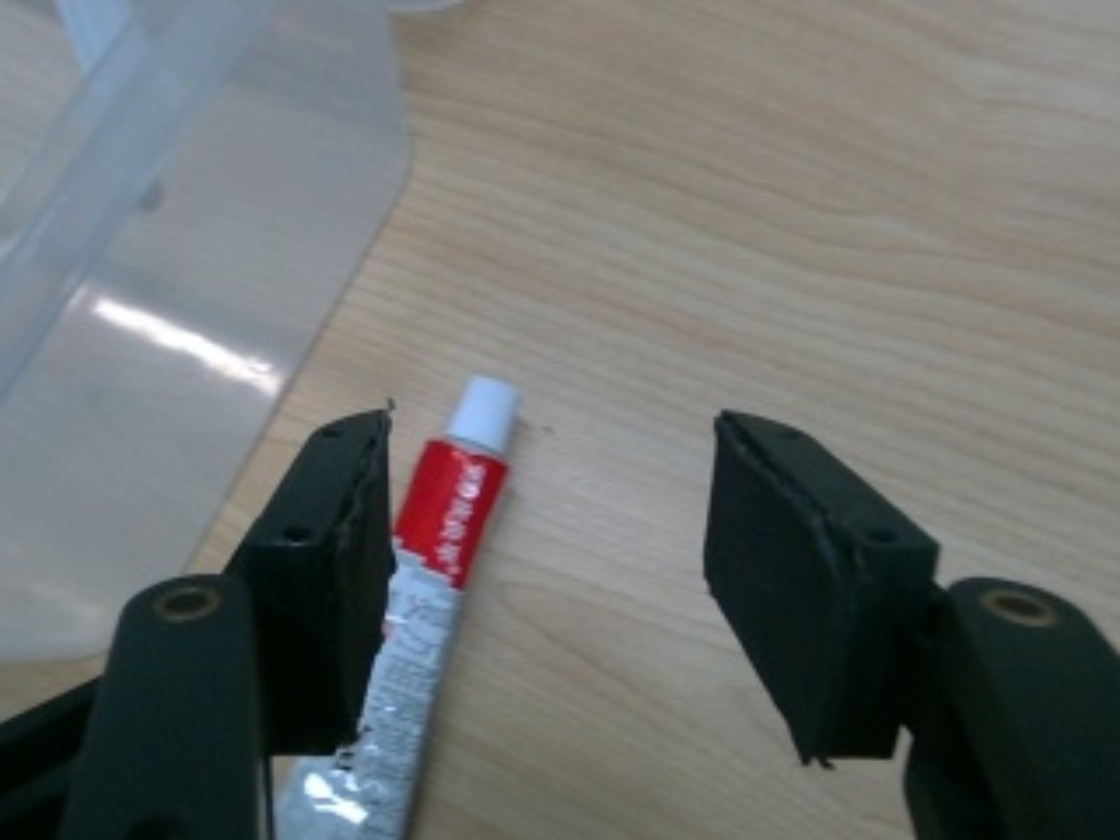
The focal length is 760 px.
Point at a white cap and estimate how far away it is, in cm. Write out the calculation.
Position in the image: (484, 414)
Edges: (475, 442), (497, 383)
Span in the image = sqrt((497 - 475)^2 + (442 - 383)^2) = 63 px
Physical span: about 1.6 cm
Distance from the camera = focal length * physical span / span in the image = 760 * 1.6 / 63 = 19.3 cm
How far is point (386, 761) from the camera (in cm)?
15.6
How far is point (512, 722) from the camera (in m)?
0.169
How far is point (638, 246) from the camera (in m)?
0.204
